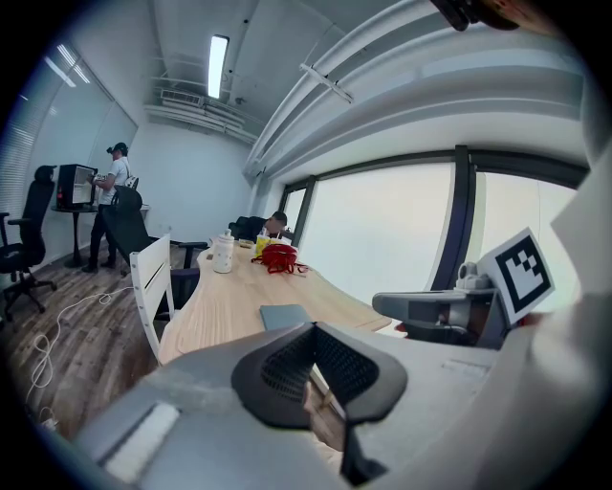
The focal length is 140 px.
- At what distance from the camera does the spot at (x=391, y=236) appear?
[A] 15.6 ft
[B] 9.2 ft
[C] 5.4 ft
[D] 3.1 ft
- [D]
- At what distance from the camera does the spot at (x=198, y=144) appear?
[A] 13.2 ft
[B] 7.6 ft
- [B]
- At what distance from the camera does the spot at (x=203, y=166) appear?
[A] 15.3 ft
[B] 8.2 ft
- [B]
